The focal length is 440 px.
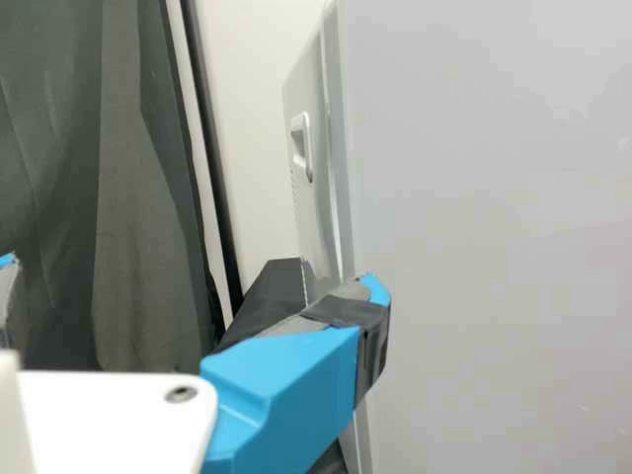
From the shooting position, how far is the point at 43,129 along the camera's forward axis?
630 millimetres

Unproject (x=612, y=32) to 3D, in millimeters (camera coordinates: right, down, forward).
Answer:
(112, -77, 168)

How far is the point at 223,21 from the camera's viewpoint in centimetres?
84.2

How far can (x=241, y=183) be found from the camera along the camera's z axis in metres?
0.909

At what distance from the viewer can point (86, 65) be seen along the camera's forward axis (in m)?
0.621

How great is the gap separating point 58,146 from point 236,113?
0.342 meters

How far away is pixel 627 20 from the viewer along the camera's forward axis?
167 mm

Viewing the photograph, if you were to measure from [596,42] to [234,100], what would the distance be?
779 millimetres

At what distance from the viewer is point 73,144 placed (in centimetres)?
63.6

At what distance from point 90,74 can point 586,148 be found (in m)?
0.644

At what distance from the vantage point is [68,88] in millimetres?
612

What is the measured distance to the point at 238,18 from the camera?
83.7 centimetres

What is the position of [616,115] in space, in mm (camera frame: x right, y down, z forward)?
(118, -48, 174)

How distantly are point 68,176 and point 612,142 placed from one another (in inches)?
26.03

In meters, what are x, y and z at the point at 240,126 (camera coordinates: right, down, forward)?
(-0.146, -0.224, 0.884)

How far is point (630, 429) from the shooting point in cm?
20.3
